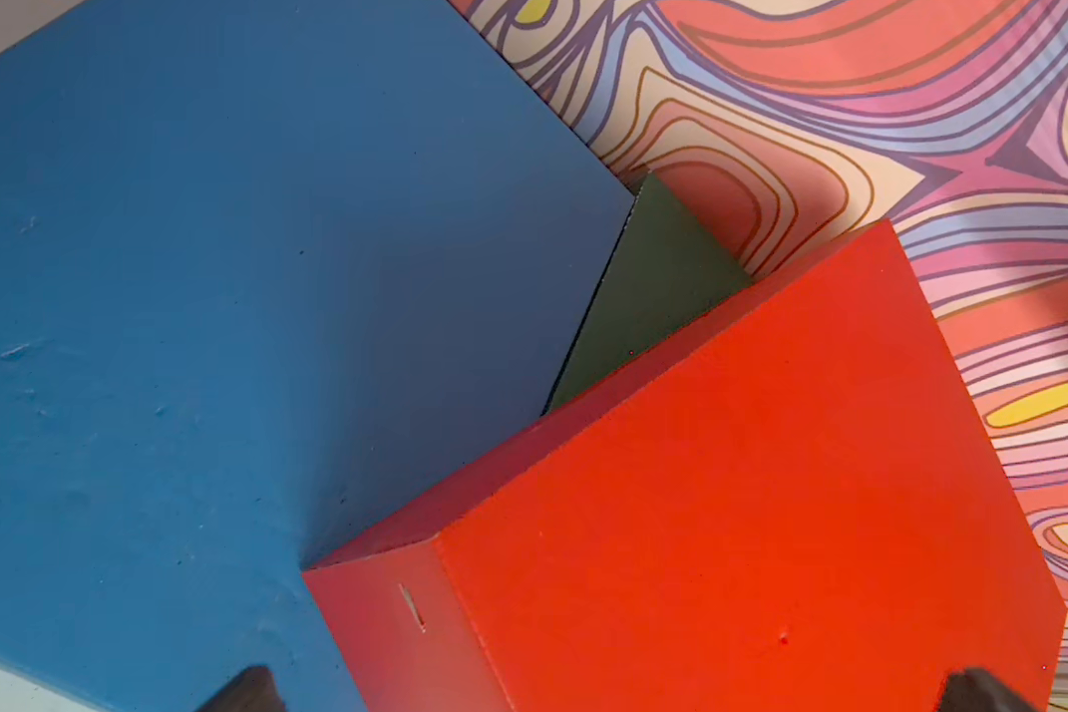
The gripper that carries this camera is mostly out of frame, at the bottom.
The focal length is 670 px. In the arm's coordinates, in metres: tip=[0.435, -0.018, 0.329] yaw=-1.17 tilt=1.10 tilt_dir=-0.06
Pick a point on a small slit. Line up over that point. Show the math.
Small slit: pixel (411, 605)
Spot straight below the gripper: (226, 688)
Offset right in the picture ≈ 0.022 m
Offset up in the picture ≈ 0.020 m
Picture right, in the arm's axes = (cos(yaw), sin(yaw)) = (cos(-1.17), sin(-1.17)) = (0.390, -0.921)
Picture up, in the arm's axes = (-sin(yaw), cos(yaw)) = (0.921, 0.390)
Move = offset right × picture right + offset up × picture up = 0.022 × (0.390, -0.921) + 0.020 × (0.921, 0.390) = (0.027, -0.012) m
New position = tip + move = (0.435, -0.018) + (0.027, -0.012) = (0.462, -0.030) m
Length of the move = √(0.027² + (-0.012)²) = 0.030 m
Lined up before the move (within 0.02 m)? 0.030 ≥ 0.02, so no
